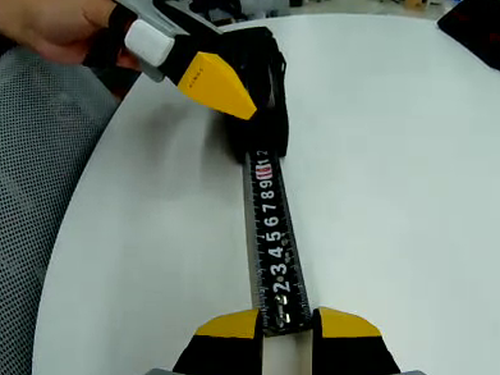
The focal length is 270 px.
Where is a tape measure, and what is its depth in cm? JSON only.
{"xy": [280, 291], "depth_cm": 12.0}
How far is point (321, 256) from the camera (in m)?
0.15
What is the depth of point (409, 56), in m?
0.33
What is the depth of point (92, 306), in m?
0.13
